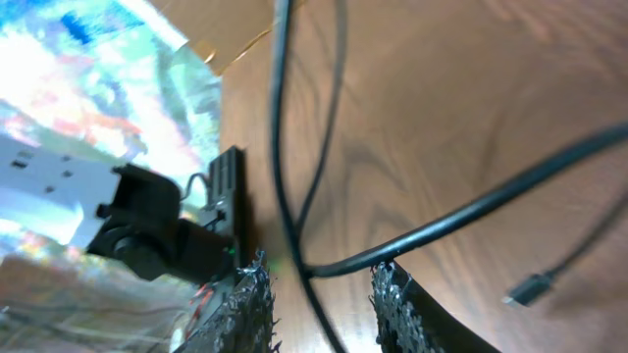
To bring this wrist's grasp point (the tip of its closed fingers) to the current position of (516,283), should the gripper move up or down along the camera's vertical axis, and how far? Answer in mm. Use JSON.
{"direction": "down", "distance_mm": 40}

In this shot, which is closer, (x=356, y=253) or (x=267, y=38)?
(x=356, y=253)

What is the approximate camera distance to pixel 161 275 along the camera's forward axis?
1.016 ft

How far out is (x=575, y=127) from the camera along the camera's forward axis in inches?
9.73

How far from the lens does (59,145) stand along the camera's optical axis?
890mm

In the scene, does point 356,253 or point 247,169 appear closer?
point 356,253

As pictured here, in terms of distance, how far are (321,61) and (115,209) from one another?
0.391 meters

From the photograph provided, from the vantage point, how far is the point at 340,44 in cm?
52.7

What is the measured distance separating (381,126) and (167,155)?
0.798 m

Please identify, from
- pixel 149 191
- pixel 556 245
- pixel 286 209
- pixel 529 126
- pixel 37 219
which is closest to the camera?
pixel 556 245

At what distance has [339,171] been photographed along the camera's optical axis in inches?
14.87

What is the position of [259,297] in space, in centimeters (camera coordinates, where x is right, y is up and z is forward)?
(-1.4, -3.4, 8.8)

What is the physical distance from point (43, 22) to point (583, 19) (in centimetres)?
93.2

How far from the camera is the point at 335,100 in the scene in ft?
1.493

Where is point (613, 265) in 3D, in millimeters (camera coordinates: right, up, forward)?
(186, -56, 194)

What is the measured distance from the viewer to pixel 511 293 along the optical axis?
8.53 inches

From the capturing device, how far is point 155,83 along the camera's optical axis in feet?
2.671

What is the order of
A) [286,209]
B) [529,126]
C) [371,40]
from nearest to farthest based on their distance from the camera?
[529,126]
[286,209]
[371,40]

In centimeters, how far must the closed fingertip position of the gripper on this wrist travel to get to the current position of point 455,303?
18.6

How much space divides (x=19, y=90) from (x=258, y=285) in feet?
3.299

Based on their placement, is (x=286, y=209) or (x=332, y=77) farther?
(x=332, y=77)

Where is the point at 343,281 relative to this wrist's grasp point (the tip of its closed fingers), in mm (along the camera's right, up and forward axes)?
(31, -66, 204)

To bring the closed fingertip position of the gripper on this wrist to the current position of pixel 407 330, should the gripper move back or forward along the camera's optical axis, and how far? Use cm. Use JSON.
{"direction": "back", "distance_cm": 3.1}

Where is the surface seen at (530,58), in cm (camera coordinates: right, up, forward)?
(21.1, 11.2, 30.3)

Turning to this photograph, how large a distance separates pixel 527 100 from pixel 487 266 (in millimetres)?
157

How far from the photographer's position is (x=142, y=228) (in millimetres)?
285

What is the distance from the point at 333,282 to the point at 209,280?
0.454 feet
